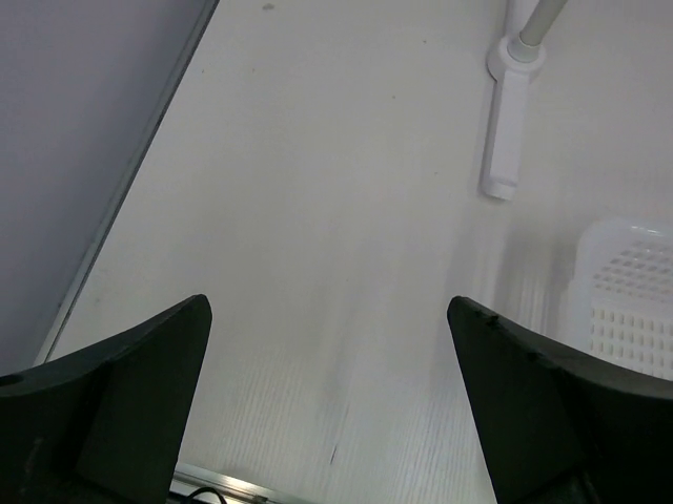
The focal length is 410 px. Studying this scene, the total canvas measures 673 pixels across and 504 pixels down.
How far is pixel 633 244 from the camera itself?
0.327 meters

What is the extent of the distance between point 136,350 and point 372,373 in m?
0.310

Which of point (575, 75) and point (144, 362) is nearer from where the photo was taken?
point (144, 362)

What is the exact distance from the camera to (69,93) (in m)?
0.383

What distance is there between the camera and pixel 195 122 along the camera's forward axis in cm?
46.1

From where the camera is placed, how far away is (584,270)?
307 millimetres

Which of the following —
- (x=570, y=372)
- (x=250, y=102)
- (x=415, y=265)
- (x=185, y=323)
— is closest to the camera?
(x=570, y=372)

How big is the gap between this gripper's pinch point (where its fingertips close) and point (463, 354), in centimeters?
4.8

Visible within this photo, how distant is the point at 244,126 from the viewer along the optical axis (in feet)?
1.507

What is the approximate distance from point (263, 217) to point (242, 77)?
182mm

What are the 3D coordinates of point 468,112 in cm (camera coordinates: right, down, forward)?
(14.9, -16.3, 46.5)

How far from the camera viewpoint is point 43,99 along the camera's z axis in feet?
1.172

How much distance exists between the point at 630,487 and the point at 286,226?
1.243 ft

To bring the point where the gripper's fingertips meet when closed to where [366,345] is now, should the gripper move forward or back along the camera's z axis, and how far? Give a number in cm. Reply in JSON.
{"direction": "forward", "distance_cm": 23.9}

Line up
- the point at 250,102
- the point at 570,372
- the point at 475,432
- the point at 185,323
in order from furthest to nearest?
the point at 250,102 → the point at 475,432 → the point at 185,323 → the point at 570,372

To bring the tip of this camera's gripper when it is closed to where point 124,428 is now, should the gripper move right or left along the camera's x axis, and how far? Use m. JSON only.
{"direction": "left", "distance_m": 0.045}

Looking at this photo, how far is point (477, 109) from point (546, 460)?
45.2cm

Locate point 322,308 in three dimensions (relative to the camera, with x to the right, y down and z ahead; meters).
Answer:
(-0.015, 0.051, 0.398)

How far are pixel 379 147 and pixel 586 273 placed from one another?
0.242 meters

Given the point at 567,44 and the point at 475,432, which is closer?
the point at 475,432

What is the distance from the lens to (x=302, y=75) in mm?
481

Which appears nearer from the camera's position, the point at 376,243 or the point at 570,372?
the point at 570,372

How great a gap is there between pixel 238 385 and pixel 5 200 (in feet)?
0.844

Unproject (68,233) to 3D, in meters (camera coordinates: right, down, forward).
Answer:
(-0.282, -0.023, 0.425)

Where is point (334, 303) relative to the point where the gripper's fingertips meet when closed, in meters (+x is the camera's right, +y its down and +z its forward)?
(-0.001, 0.028, 0.250)

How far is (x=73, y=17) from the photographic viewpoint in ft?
1.198

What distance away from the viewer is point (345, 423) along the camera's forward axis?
367 millimetres
